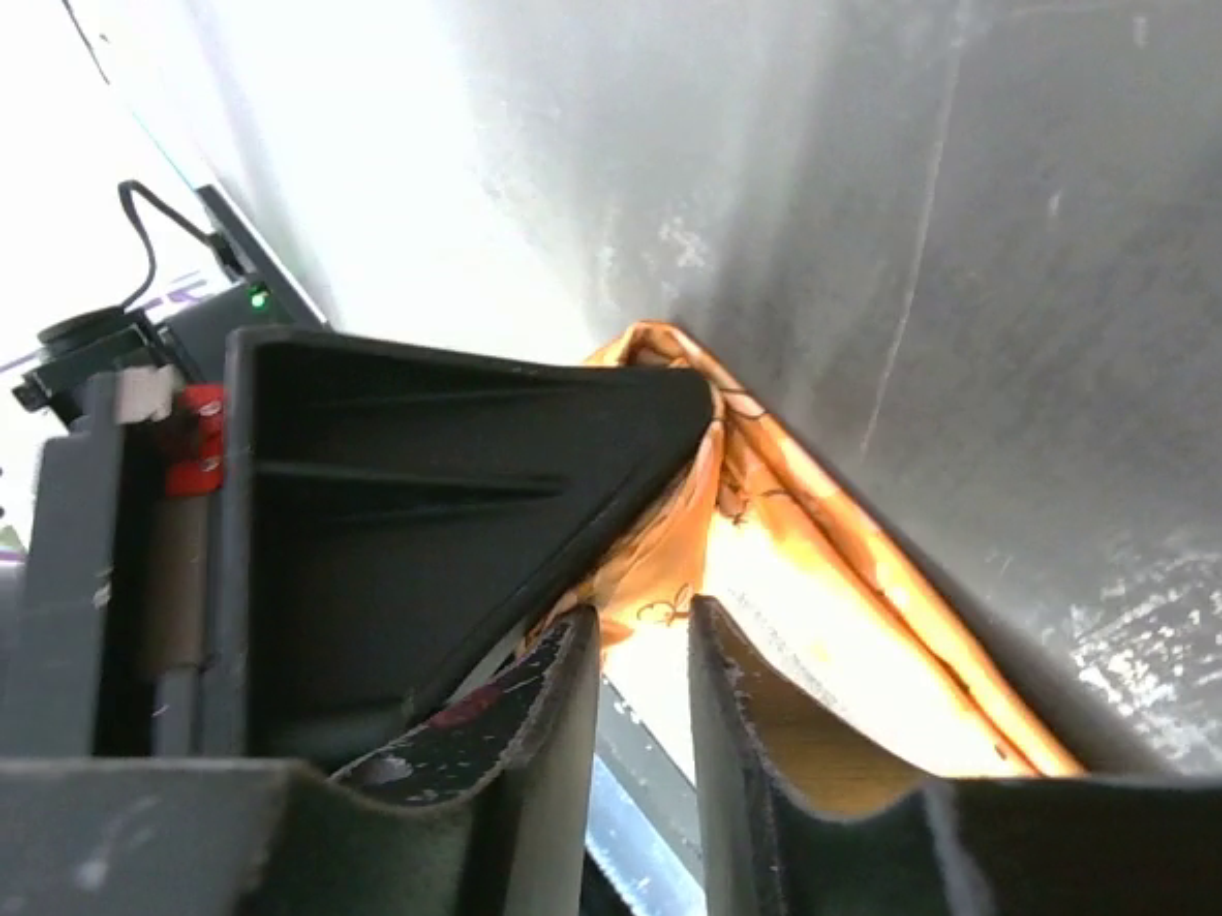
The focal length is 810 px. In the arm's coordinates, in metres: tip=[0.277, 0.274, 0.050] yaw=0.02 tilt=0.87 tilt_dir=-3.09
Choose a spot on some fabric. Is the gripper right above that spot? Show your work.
Fabric: pixel (755, 528)
Spot straight below the gripper: (685, 581)
Error right in the picture ≈ -0.003 m
Error up in the picture ≈ -0.004 m
Picture right, in the arm's axes = (cos(yaw), sin(yaw)) = (cos(0.02), sin(0.02)) = (1.000, 0.020)
Picture up, in the arm's axes = (-sin(yaw), cos(yaw)) = (-0.020, 1.000)
Move = error right × picture right + error up × picture up = -0.003 × (1.000, 0.020) + (-0.004) × (-0.020, 1.000) = (-0.003, -0.004) m
Target = tip + move = (0.277, 0.274) + (-0.003, -0.004) = (0.274, 0.270) m
Distance to move = √((-0.003)² + (-0.004)²) = 0.005 m
Lined up (within 0.02 m)? 0.005 < 0.02, so yes
